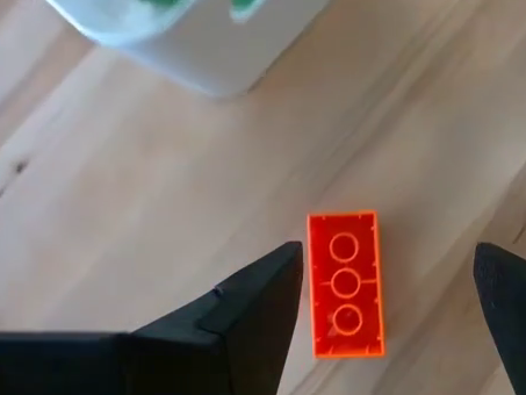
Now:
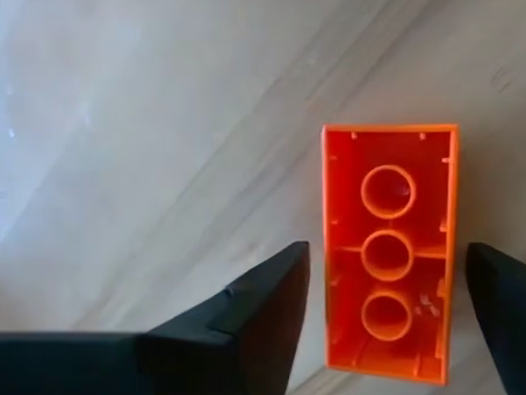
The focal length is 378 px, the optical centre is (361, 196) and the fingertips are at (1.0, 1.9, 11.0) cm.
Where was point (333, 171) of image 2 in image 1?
[314, 238]
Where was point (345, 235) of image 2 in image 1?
[321, 274]
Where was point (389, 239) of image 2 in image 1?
[346, 274]
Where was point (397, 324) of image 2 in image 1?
[354, 324]
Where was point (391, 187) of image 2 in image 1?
[346, 244]
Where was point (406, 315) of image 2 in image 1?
[359, 317]
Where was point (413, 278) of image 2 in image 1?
[361, 295]
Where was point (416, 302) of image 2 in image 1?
[363, 309]
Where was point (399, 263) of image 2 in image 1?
[352, 287]
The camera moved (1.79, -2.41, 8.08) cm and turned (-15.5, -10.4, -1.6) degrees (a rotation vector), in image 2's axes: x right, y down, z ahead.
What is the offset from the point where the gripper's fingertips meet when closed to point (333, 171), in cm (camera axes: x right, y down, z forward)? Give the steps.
In image 1: (314, 238)
Lens distortion: small
With the camera's turn undone = (314, 238) rotated by (15.5, 10.4, 1.6) degrees = (383, 134)
Shift in x = 383 − 333 = 50 px
Pixels from centre = 383 − 361 = 22 px
Depth = (focal length × move right − pixels from centre × move ahead) ÷ shift = (378 × 1.79 − 22 × 8.08) ÷ 50 = (676.62 − 177.76) ÷ 50 = 498.86 ÷ 50 = 10.0 cm
Right of the camera = (x − centre x) × depth ÷ focal length = (333 − 361) × 10.0 ÷ 378 = -0.7 cm
Down from the camera = (y − centre y) × depth ÷ focal length = (171 − 196) × 10.0 ÷ 378 = -0.7 cm
From the fingertips = (right, down, depth) − fingertips = (-0.7, -0.7, 10.0) − (1.0, 1.9, 11.0) = (-1.7, -2.6, -1.0) cm
Would closing now pinch that exact spot? no
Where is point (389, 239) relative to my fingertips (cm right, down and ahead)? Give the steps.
In image 1: (346, 274)
Lens distortion: small
With the camera's turn undone = (346, 274) rotated by (15.5, 10.4, 1.6) degrees = (414, 171)
Shift in y = 171 − 239 = -68 px
Pixels from centre = 171 − 196 = -25 px
Depth = (focal length × move down − pixels from centre × move ahead) ÷ shift = (378 × (-2.41) − (-25) × 8.08) ÷ (-68) = (-910.98 − (-202)) ÷ (-68) = -708.98 ÷ (-68) = 10.4 cm
Right of the camera = (x − centre x) × depth ÷ focal length = (389 − 361) × 10.4 ÷ 378 = 0.8 cm
Down from the camera = (y − centre y) × depth ÷ focal length = (239 − 196) × 10.4 ÷ 378 = 1.2 cm
From the fingertips = (right, down, depth) − fingertips = (0.8, 1.2, 10.4) − (1.0, 1.9, 11.0) = (-0.2, -0.7, -0.6) cm
Would closing now pinch that exact spot? yes
